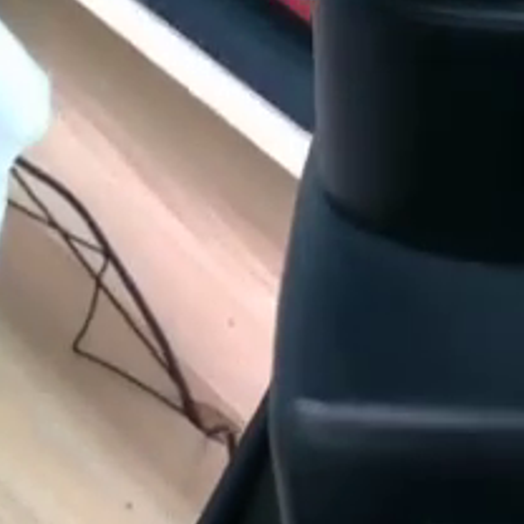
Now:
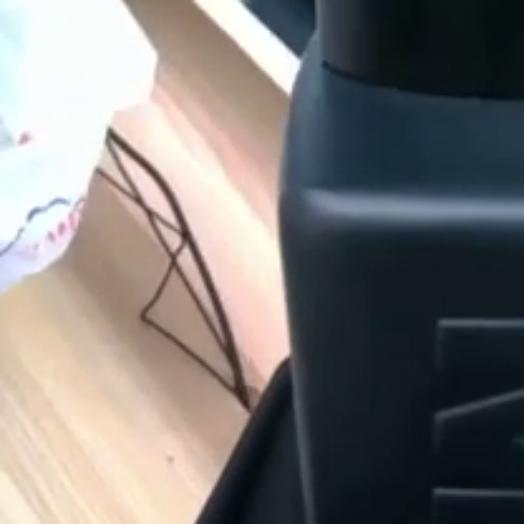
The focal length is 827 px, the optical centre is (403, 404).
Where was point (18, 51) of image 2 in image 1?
out of view
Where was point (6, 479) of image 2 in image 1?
out of view
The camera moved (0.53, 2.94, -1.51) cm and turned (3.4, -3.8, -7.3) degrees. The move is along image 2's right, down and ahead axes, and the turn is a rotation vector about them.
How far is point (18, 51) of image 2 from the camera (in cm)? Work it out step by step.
In image 1: out of view, so can't triangulate
Depth by eye: about 37.1 cm
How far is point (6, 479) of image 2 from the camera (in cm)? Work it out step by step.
In image 1: out of view, so can't triangulate
Depth by eye: about 30.5 cm
